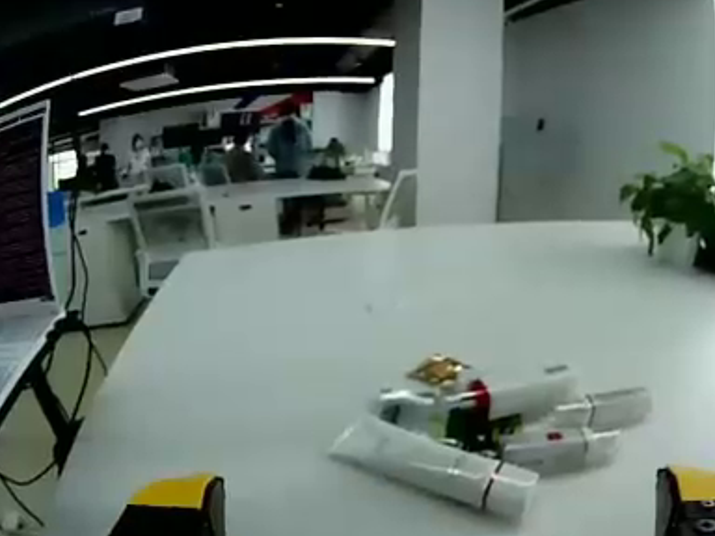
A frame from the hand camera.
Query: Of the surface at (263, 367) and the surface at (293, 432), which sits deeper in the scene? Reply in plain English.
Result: The surface at (263, 367) sits farther back.
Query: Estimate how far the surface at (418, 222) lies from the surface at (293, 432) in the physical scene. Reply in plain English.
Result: Close to 2.79 m.
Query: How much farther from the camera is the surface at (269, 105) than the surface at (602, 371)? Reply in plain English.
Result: 5.23 m.
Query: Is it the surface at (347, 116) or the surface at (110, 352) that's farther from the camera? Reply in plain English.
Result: The surface at (347, 116) is farther.
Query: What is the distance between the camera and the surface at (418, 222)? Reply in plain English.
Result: I'd estimate 3.07 m.
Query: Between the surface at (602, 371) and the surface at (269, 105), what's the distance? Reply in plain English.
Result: I'd say 6.11 m.
